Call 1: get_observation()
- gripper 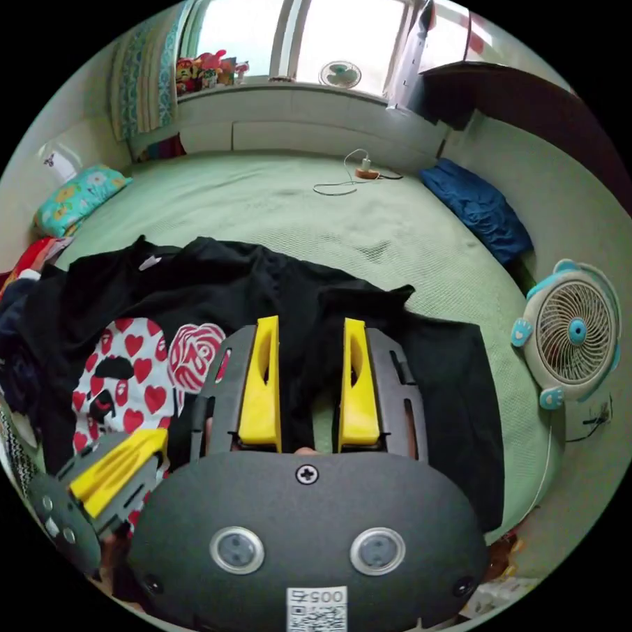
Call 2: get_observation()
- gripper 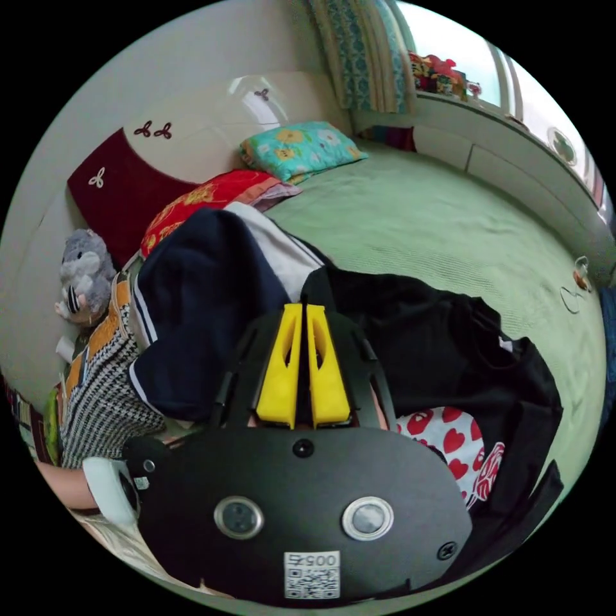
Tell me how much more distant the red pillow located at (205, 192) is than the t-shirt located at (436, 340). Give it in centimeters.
25.2cm
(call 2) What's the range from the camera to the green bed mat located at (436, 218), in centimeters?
39.8cm
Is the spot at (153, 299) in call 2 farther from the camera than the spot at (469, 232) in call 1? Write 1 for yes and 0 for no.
0
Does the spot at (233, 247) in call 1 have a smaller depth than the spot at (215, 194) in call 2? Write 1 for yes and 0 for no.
1
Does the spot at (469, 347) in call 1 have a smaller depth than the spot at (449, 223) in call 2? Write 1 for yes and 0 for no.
1
